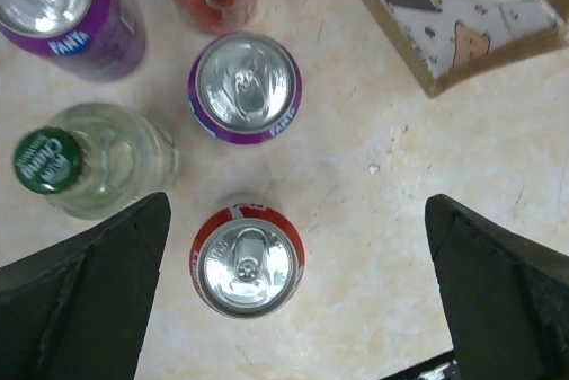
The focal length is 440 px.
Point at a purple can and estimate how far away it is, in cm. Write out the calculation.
Position in the image: (246, 88)
Edges: (189, 87), (299, 87)
Apparent span = 299 − 189 = 110 px
Actual span ≈ 5.9 cm
Distance = focal length × actual span / apparent span = 440 × 5.9 / 110 = 23.6 cm
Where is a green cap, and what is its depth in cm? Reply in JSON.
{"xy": [46, 160], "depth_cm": 17.2}
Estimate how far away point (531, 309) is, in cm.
8.3
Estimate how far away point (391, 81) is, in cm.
36.4
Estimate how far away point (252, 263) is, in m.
0.231
